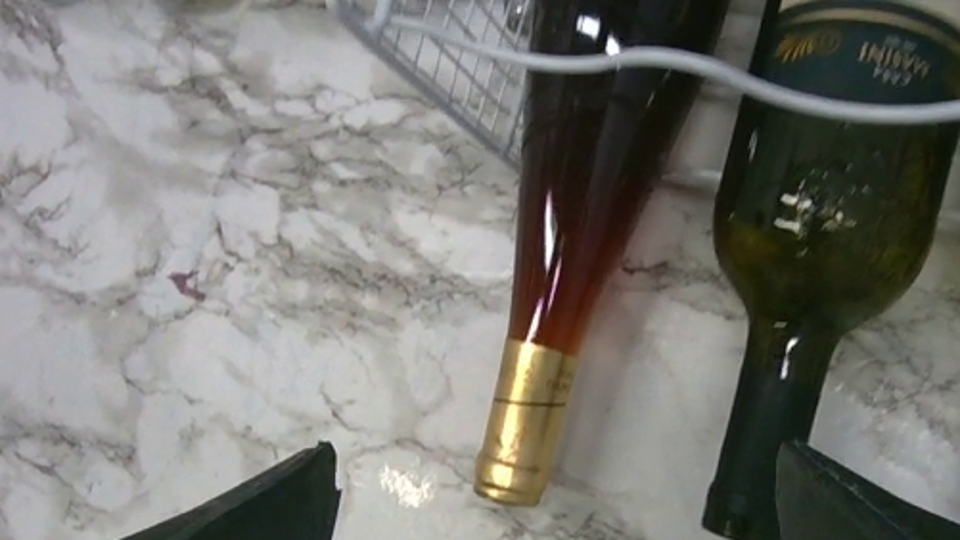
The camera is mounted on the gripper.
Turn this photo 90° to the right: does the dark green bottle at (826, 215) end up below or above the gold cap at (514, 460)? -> Below.
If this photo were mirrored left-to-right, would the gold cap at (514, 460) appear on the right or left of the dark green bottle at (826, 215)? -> Right.
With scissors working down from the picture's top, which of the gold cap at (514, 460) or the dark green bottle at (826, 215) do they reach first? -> The dark green bottle.
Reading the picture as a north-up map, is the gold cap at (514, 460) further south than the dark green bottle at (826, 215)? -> Yes.
